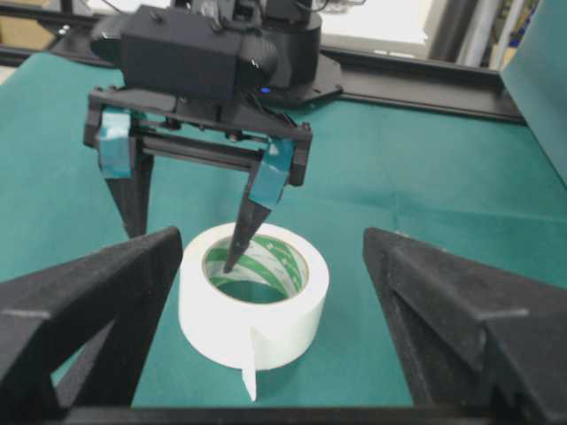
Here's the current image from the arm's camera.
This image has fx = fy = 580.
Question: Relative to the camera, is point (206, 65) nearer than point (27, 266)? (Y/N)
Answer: Y

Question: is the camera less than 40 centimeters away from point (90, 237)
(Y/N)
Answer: N

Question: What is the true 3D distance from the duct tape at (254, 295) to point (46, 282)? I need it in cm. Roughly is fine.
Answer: 38 centimeters

